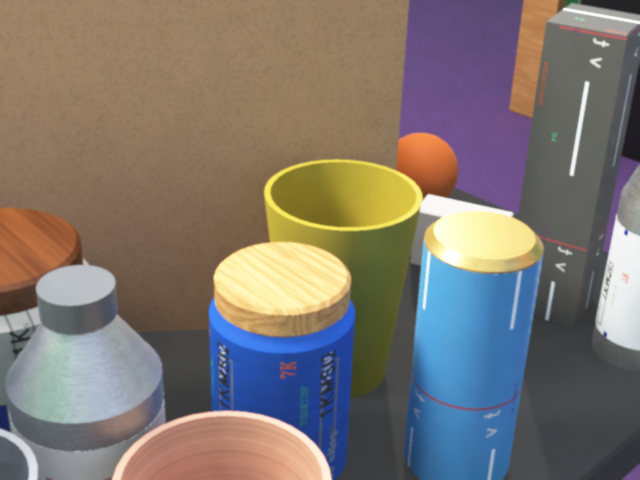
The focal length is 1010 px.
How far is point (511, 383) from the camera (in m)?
0.46
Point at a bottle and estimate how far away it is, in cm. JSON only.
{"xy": [83, 379], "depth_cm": 38.4}
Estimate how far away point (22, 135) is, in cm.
53.9
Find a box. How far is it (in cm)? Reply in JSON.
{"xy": [577, 150], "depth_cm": 57.5}
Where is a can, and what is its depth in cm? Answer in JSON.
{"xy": [470, 345], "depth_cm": 44.7}
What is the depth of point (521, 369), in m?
0.47
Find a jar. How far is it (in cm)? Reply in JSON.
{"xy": [285, 341], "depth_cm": 43.9}
